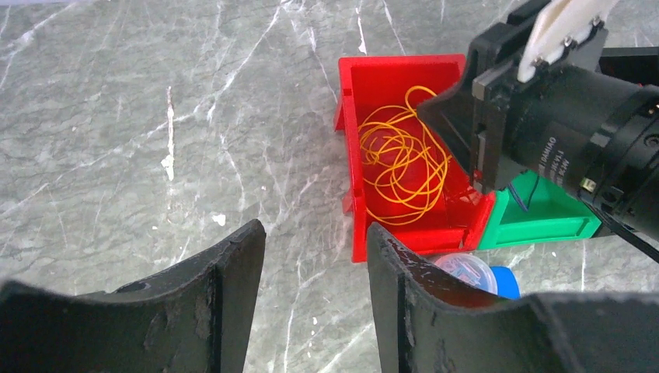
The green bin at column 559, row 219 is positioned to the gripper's right.
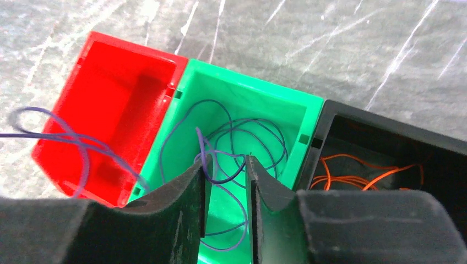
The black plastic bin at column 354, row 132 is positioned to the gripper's right.
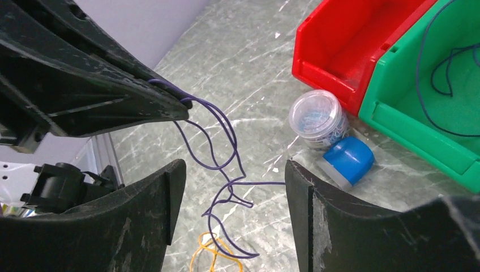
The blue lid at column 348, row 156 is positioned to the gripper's right.
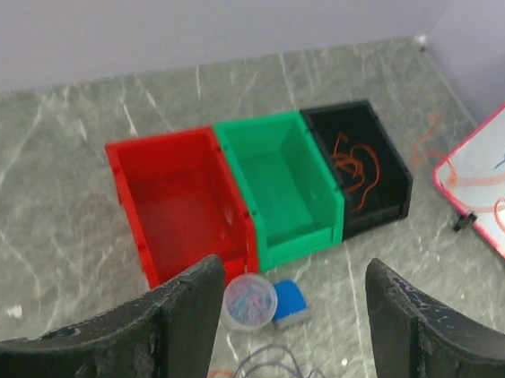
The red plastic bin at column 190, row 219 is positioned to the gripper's left.
